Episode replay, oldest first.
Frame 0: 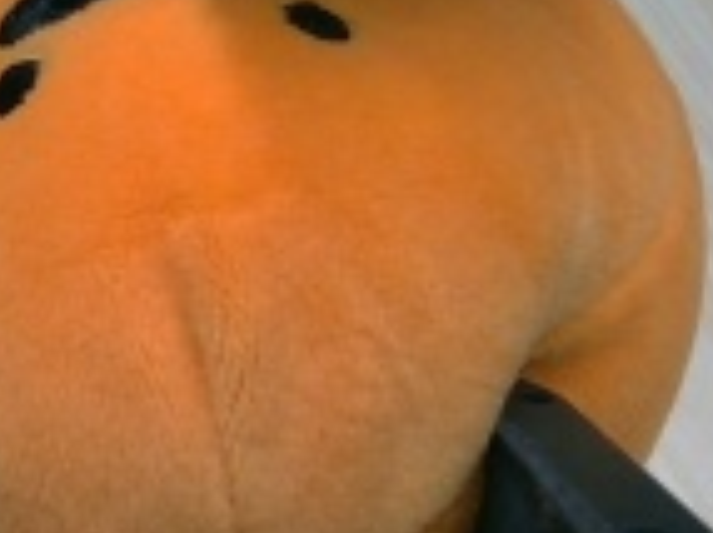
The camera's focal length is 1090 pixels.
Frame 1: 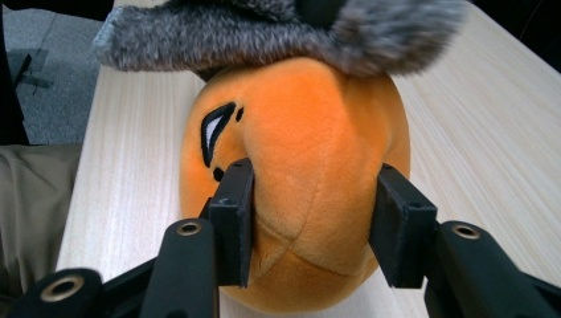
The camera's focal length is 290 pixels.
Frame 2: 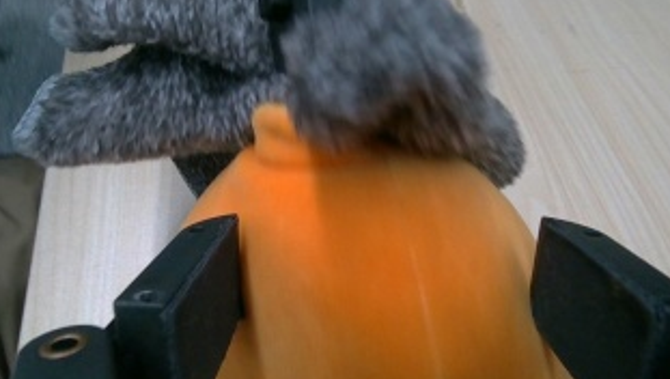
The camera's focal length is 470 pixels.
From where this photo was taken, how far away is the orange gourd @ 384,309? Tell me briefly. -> The scene depth at the orange gourd @ 384,309 is 9.8 centimetres.
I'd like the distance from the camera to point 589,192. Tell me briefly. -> By my estimate, point 589,192 is 26.4 centimetres from the camera.
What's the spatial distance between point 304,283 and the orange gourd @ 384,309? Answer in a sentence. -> The estimated distance from the orange gourd @ 384,309 to point 304,283 is 1.8 centimetres.
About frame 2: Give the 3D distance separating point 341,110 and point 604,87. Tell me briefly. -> The Euclidean distance from point 341,110 to point 604,87 measures 29.6 centimetres.
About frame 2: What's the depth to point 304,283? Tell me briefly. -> The scene depth at point 304,283 is 10.0 centimetres.
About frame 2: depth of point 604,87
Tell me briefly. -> The distance from the camera to point 604,87 is 31.7 centimetres.
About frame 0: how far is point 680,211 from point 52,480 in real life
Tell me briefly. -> As the crow flies, point 52,480 to point 680,211 is 6.5 centimetres.
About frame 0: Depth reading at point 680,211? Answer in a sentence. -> The estimated depth of point 680,211 from the camera is 11.0 centimetres.
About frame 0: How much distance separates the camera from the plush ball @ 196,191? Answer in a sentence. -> The camera is separated from the plush ball @ 196,191 by 7.7 centimetres.
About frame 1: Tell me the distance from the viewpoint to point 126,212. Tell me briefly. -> The photo places point 126,212 at a depth of 17.8 centimetres.
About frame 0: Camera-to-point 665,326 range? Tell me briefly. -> The distance between the lens and point 665,326 is 10.9 centimetres.
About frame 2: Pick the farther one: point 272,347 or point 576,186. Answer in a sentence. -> Of point 272,347 and point 576,186, the more remote from the camera is point 576,186.
